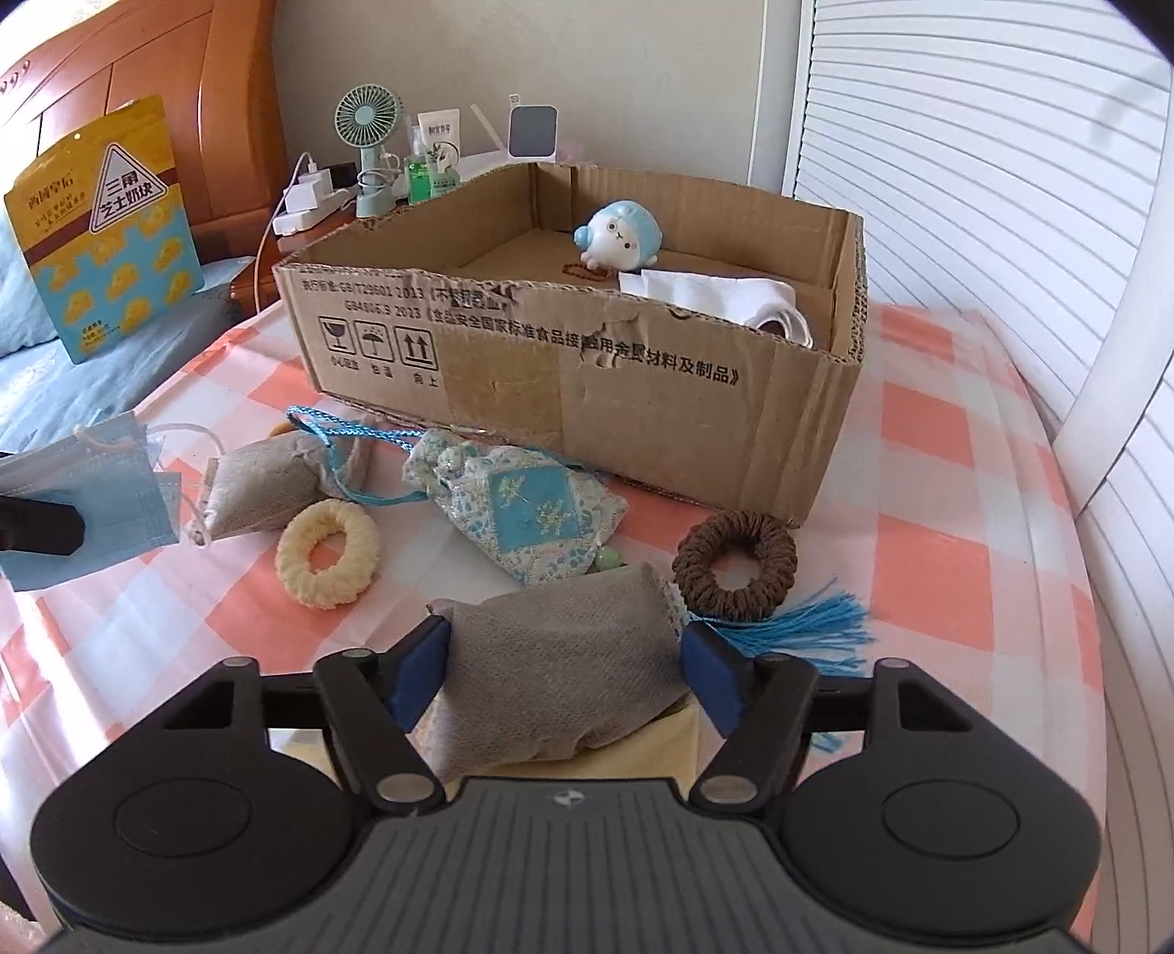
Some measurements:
1. For the brown scrunchie at [764, 534], is its width over 82 mm?
nope
2. I'm wondering how far the brown scrunchie at [764, 534] is from the white cloth at [756, 303]. (Unit: millimetres)
136 mm
3. Q: distance between the grey fabric pouch at [564, 667] and the small round blue-and-white toy at [621, 236]? (Unit: millimetres)
262 mm
